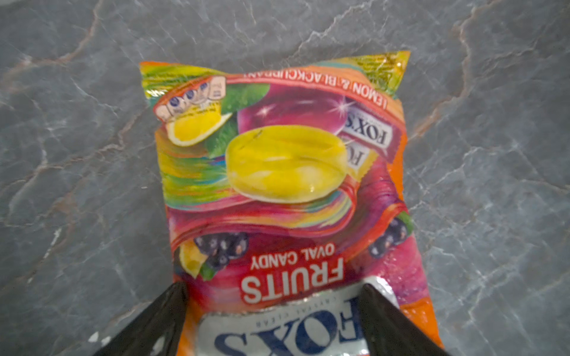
quick q: the surface at (88, 245) farther from cam than the orange snack near (286, 166)? (yes/no)
(Use null if it's out of view.)
Yes.
Estimate the camera's range to the surface at (237, 313). Use centimetres.
About 8.0 cm.
Find the depth of the surface at (300, 265). Use centimetres.
About 8.1 cm.
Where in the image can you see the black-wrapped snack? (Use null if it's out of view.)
null
